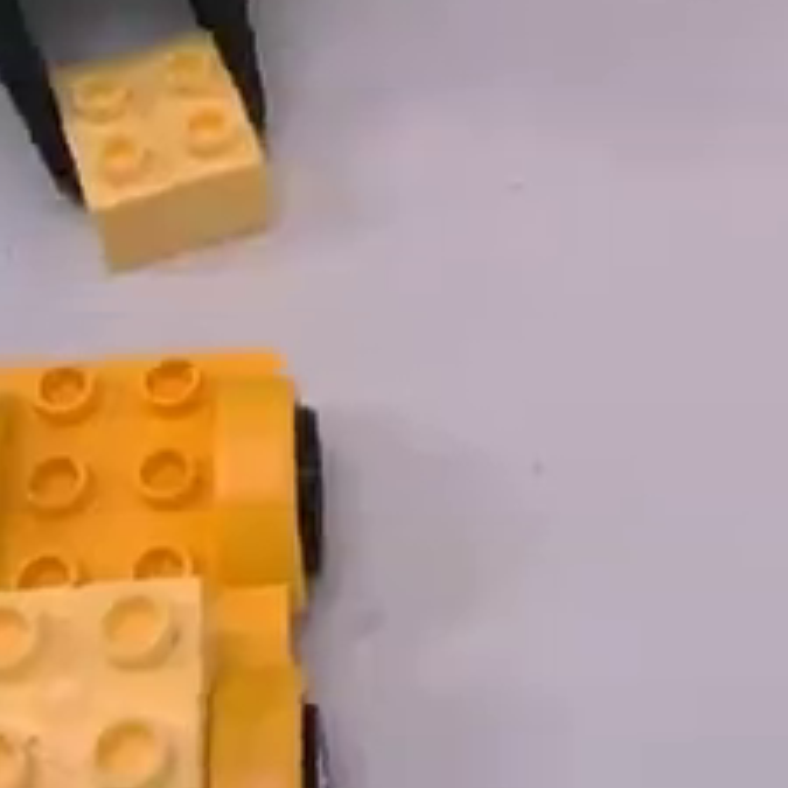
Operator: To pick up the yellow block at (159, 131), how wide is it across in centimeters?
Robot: 3.1 cm
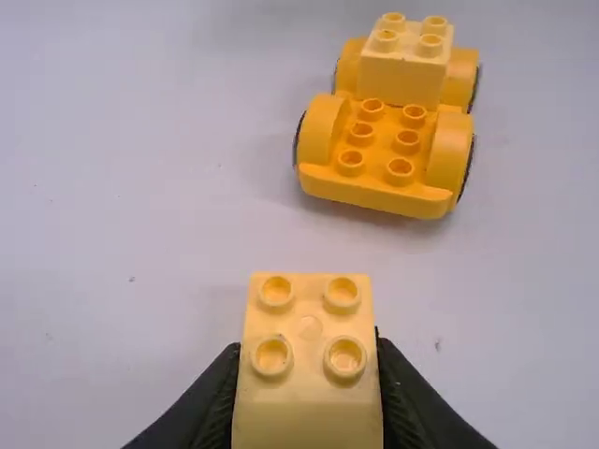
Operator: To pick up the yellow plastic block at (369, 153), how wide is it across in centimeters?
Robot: 5.5 cm
